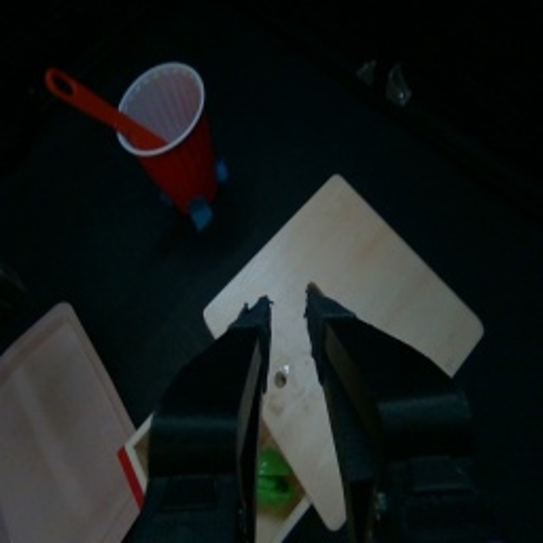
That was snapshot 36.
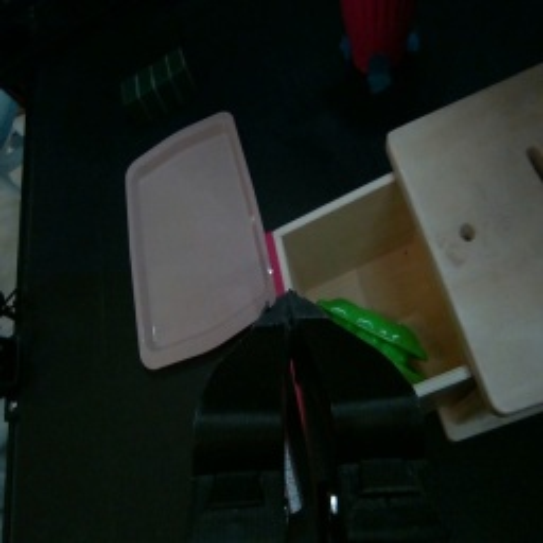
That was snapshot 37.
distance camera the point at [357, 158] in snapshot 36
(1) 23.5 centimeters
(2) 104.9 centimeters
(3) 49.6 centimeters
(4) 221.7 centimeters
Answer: 3
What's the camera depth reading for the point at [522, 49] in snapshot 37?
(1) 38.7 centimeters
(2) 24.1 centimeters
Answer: 1
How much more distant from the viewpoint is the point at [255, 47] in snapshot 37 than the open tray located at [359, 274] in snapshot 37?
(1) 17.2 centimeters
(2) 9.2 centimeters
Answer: 1
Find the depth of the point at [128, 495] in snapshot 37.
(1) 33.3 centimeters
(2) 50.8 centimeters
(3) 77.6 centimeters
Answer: 1
